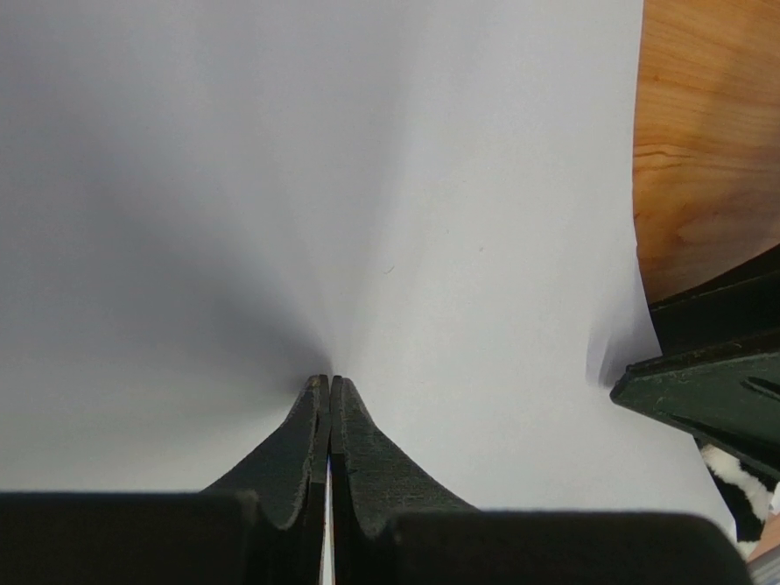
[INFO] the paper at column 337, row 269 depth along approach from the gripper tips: 0.6 in
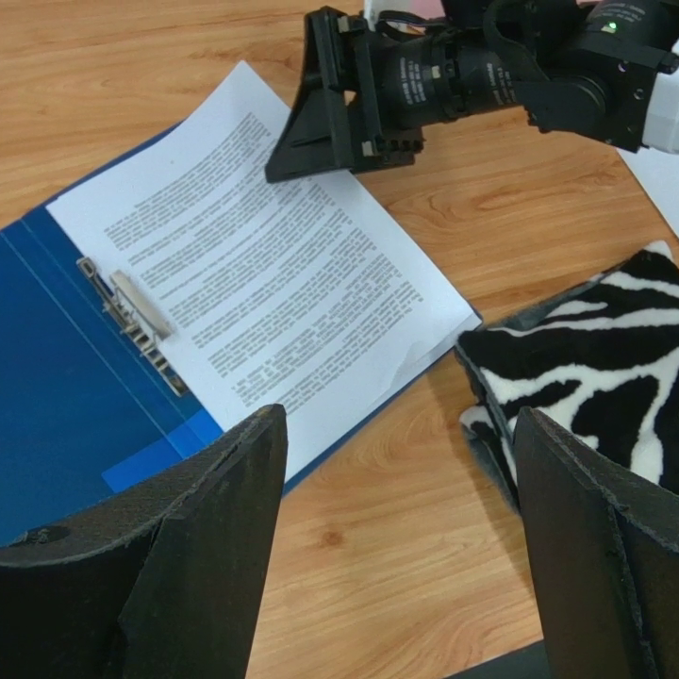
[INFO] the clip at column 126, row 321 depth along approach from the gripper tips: 9.5 in
